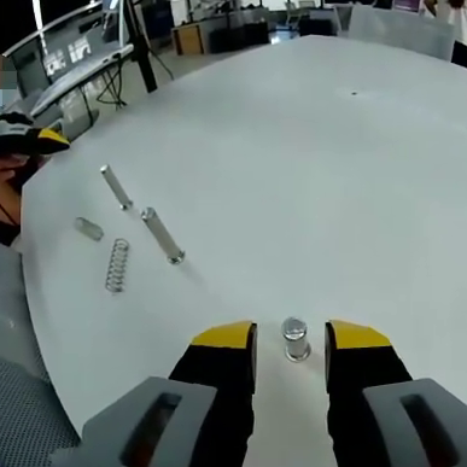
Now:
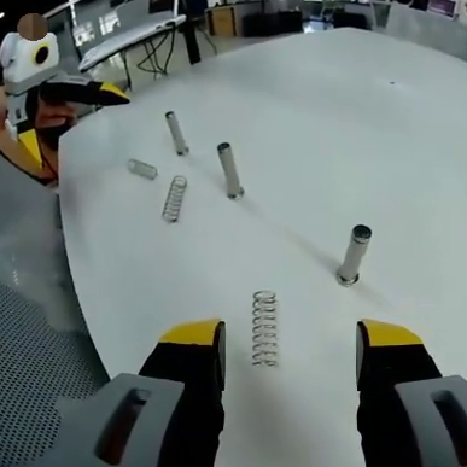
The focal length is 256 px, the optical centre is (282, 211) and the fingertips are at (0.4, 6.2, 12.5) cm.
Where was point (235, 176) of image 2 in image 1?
[171, 241]
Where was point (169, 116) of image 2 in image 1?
[106, 172]
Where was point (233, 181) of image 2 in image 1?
[169, 246]
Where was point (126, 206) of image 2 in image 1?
[76, 273]
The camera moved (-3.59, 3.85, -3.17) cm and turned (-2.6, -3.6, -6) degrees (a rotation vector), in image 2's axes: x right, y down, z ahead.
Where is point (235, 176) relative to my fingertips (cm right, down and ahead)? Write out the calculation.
Match in image 1: (171, 241)
Lens distortion: too large to triangulate
Depth by eye ≈ 22.6 cm
Right of the camera = (x - centre x) · depth / focal length = (235 - 282) · 22.6 / 256 = -4.1 cm
Down from the camera = (y - centre y) · depth / focal length = (176 - 211) · 22.6 / 256 = -3.1 cm
Offset = (right, down, depth) - fingertips = (-4.1, -3.1, 22.6) - (0.4, 6.2, 12.5) = (-4.5, -9.3, 10.1) cm
Would closing now pinch that exact spot? no
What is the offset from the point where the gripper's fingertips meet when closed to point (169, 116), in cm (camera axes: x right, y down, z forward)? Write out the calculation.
Match in image 1: (106, 172)
Lens distortion: too large to triangulate
Depth by eye ≈ 26.1 cm
Right of the camera ≈ -13.1 cm
Down from the camera ≈ -11.0 cm
Offset = (right, down, depth) - fingertips = (-13.1, -11.0, 26.1) - (0.4, 6.2, 12.5) = (-13.5, -17.2, 13.6) cm
Would closing now pinch that exact spot? no
